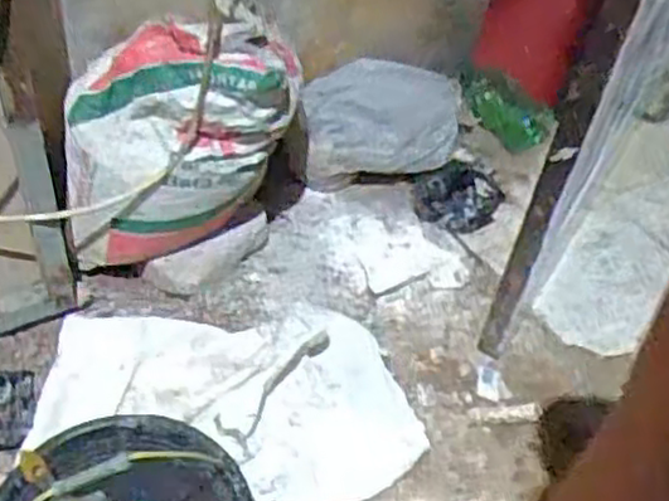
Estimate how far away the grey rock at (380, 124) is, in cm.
153.3
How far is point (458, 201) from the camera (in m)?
1.512
